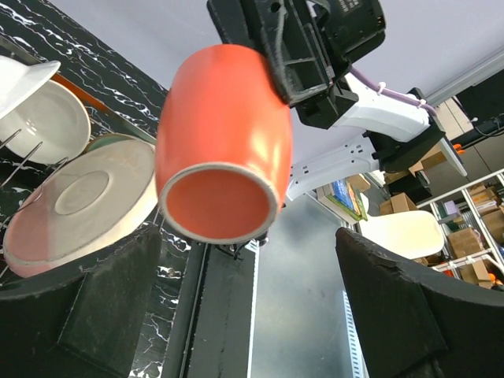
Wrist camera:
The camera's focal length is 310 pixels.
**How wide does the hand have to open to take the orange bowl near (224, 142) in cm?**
About 6.9 centimeters

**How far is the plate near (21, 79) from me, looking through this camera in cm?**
About 29.9 centimeters

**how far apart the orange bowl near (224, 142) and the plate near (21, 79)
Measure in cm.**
About 28.6 centimeters

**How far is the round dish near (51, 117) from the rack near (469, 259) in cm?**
About 362.9 centimeters

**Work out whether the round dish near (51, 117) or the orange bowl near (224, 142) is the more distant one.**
The round dish

